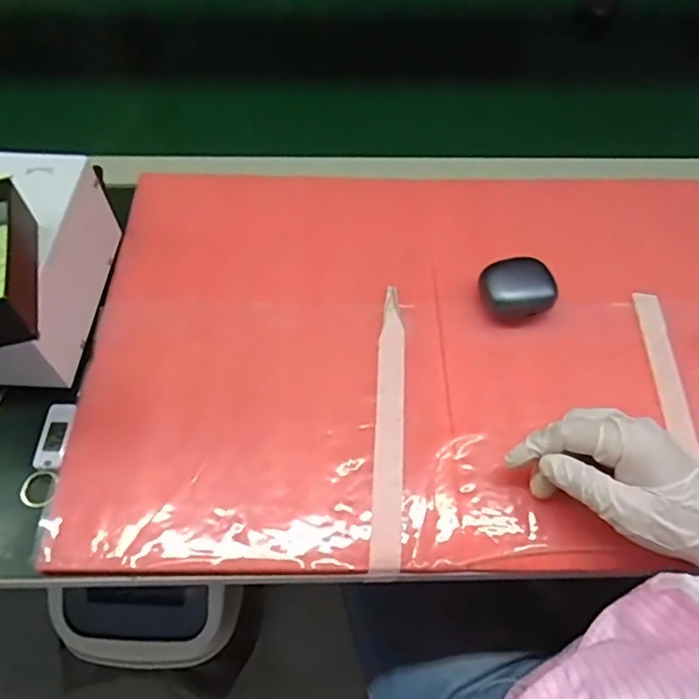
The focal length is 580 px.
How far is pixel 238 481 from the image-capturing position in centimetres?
38.6

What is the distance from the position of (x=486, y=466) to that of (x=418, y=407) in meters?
0.06

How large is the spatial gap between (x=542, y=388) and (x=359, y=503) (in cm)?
16.0

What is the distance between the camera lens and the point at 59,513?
1.242 feet

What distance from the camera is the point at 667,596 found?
28.2cm

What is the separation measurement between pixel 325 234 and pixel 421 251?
83 millimetres

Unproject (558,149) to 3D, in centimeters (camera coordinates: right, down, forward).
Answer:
(31.4, -30.1, 87.4)

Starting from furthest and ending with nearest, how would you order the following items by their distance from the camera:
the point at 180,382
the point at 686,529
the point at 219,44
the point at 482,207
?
the point at 219,44 → the point at 482,207 → the point at 180,382 → the point at 686,529

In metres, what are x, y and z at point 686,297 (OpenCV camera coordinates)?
(0.275, -0.042, 0.473)

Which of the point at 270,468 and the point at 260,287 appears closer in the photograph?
the point at 270,468

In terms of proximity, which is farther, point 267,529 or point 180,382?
point 180,382

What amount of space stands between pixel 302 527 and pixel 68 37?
87.3 centimetres

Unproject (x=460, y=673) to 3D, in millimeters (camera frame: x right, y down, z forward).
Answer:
(88, 259, 465)

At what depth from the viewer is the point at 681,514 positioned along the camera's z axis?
320 mm

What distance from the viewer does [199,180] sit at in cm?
53.0

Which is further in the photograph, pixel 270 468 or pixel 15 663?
pixel 15 663

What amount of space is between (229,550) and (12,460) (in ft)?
0.55

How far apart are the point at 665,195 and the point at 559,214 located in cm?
11.1

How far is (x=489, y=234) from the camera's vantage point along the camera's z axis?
1.616ft

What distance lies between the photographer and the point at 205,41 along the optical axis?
889mm

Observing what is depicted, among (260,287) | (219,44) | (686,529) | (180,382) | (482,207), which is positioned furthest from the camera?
(219,44)

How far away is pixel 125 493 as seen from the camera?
385 millimetres

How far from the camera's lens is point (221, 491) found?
1.258 feet
